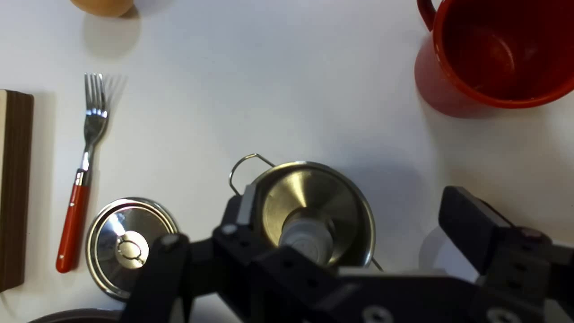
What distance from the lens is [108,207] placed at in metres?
0.311

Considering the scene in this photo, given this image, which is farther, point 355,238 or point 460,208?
point 355,238

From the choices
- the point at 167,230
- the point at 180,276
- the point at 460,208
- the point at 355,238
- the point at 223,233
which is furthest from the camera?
the point at 167,230

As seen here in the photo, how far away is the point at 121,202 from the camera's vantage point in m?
0.309

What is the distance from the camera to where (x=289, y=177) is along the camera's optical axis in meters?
0.222

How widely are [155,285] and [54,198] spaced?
0.990 feet

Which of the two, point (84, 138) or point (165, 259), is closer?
point (165, 259)

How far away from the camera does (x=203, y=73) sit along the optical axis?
1.001ft

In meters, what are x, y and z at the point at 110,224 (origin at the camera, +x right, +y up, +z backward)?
(-0.165, -0.059, -0.309)

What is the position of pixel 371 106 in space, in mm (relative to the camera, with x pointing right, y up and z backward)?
(72, 48, -283)

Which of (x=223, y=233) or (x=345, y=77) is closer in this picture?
(x=223, y=233)

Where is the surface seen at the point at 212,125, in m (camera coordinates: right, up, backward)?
(-0.068, 0.034, -0.303)

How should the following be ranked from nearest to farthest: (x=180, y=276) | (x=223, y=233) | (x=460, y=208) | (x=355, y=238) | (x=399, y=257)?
(x=180, y=276)
(x=223, y=233)
(x=460, y=208)
(x=355, y=238)
(x=399, y=257)

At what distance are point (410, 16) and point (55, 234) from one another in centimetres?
38.6

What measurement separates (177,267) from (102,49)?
11.90 inches

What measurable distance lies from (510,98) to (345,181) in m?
0.146

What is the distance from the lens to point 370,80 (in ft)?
0.931

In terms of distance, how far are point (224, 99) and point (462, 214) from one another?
223 mm

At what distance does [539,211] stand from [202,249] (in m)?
0.274

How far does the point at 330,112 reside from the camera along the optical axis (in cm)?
28.8

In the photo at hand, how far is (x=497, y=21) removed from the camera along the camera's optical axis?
0.833 feet

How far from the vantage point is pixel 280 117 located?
29.4 centimetres

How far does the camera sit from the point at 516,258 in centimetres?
9.6
